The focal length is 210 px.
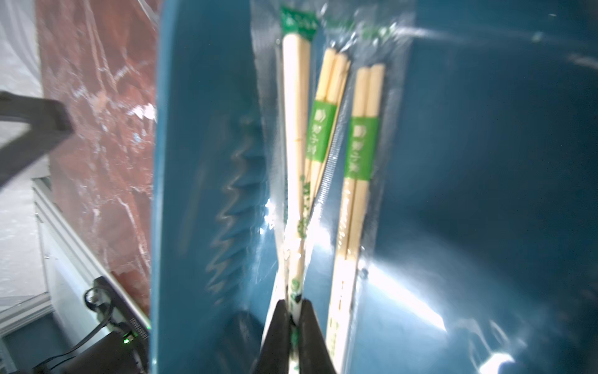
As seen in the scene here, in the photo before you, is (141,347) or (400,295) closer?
(400,295)

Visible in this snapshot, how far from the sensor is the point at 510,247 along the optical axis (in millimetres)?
86

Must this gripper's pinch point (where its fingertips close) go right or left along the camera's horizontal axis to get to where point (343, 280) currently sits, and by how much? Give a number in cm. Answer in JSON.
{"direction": "right", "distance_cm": 2.9}

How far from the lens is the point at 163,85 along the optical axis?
0.069 meters

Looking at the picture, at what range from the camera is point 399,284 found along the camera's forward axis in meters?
0.110

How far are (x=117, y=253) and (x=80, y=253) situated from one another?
0.125 meters

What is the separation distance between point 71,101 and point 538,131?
38.4 centimetres

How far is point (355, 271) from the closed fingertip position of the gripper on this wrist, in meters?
0.042

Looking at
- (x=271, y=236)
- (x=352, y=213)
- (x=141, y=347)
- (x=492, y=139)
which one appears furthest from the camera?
(x=141, y=347)

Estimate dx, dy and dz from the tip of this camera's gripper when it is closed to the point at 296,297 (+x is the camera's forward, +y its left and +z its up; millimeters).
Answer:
(-7, -1, 8)

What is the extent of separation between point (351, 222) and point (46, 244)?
0.569m

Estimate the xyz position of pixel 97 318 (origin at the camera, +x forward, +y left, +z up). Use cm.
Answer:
(29.6, 27.5, -17.3)

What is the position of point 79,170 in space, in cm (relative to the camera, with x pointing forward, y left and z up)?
(26.7, 27.2, 2.0)

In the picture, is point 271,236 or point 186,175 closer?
point 186,175

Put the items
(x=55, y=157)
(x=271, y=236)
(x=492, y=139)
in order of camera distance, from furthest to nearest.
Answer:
(x=55, y=157), (x=271, y=236), (x=492, y=139)

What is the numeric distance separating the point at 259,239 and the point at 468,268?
0.114 metres

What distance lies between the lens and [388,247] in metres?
0.109

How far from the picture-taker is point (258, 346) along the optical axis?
161mm

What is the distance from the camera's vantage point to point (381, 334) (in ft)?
0.395

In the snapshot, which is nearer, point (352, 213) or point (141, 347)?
point (352, 213)

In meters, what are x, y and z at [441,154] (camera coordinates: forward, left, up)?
(0.090, -0.064, 0.014)

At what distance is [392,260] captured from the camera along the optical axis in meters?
0.109

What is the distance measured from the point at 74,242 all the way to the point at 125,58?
1.010ft

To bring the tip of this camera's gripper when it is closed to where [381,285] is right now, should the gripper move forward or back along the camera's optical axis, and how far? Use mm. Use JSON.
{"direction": "forward", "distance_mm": 20}

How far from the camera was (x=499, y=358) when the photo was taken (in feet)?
0.313

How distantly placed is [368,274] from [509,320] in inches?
2.32

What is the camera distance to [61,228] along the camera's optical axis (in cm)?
34.1
